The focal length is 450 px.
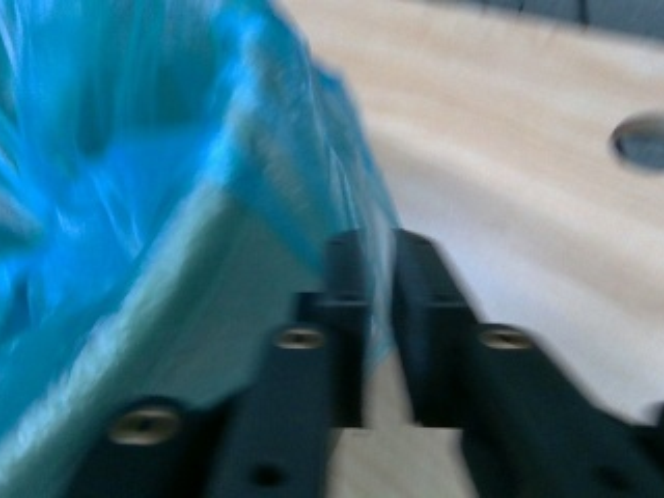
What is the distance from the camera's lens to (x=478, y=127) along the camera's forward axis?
33.1cm

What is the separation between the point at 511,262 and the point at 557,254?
2.6 centimetres

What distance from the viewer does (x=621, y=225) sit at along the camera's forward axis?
0.863 ft

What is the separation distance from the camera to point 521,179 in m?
0.298

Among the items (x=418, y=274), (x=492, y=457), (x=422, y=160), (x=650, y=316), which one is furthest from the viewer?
(x=422, y=160)

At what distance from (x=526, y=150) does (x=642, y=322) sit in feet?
0.437

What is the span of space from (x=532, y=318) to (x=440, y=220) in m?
0.085

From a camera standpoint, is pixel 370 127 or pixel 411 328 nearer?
pixel 411 328

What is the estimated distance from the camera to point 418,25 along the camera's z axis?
41.3cm

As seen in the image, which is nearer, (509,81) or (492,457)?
(492,457)

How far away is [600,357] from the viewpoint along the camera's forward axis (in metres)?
0.231

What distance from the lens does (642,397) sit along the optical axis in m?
0.217

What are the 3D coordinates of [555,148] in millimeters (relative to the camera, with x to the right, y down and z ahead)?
(150, -68, 303)

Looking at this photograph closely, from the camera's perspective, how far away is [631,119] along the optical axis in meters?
0.298

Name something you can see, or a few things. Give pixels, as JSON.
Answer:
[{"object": "bag", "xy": [308, 156]}]

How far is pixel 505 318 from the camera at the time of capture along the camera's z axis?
25.5cm

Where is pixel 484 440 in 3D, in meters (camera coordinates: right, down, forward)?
(0.021, 0.027, 0.063)

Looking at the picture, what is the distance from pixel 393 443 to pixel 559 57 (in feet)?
1.003
